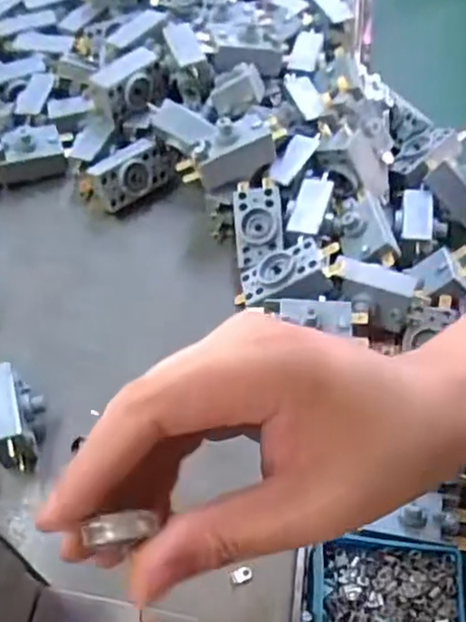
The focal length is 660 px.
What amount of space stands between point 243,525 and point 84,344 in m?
0.227

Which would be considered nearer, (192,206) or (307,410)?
(307,410)

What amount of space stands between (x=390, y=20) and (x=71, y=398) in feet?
1.691

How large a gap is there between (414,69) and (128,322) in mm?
471

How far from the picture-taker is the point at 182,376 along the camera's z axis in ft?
0.584

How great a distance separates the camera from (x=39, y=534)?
0.315 m

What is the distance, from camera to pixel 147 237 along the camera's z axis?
433 millimetres

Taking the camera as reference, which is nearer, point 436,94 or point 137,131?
point 137,131

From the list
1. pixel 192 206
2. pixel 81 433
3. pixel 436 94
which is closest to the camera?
pixel 81 433

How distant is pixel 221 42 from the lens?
0.467 metres

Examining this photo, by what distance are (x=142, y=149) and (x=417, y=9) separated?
38.1 centimetres

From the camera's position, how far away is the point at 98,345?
0.385 m

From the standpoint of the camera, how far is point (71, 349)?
0.383 metres

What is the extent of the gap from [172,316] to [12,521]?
150mm

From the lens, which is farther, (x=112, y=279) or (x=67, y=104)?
(x=67, y=104)

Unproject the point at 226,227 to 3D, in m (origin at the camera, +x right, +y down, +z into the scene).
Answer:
(-0.005, -0.050, 0.432)

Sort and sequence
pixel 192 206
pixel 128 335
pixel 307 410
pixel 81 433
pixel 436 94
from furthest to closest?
pixel 436 94 > pixel 192 206 > pixel 128 335 > pixel 81 433 > pixel 307 410

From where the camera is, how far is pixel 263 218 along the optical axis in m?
0.398

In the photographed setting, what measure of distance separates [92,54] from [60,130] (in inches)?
3.11

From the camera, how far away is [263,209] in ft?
1.309

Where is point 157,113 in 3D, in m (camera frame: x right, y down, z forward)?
(-0.049, -0.123, 0.446)

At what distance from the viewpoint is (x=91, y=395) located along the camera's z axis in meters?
0.366

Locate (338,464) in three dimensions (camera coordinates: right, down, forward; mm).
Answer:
(30, 45, 186)
